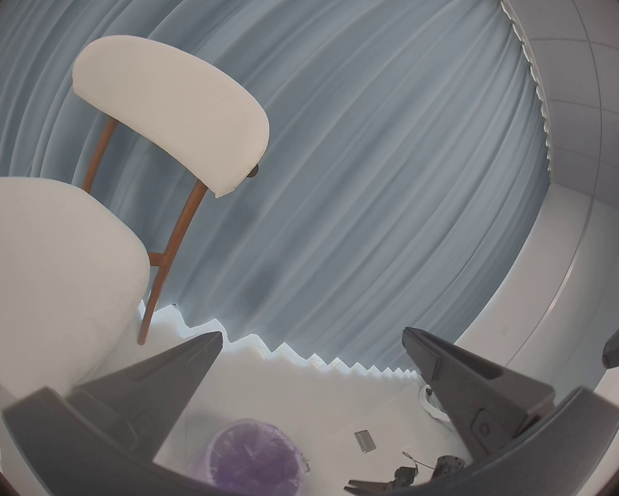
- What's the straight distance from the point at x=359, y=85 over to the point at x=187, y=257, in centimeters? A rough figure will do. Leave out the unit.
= 79
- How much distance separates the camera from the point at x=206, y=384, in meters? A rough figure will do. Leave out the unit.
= 0.56
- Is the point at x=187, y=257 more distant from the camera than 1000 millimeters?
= No
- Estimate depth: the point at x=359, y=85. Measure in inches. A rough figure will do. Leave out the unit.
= 18
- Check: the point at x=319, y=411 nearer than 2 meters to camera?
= Yes
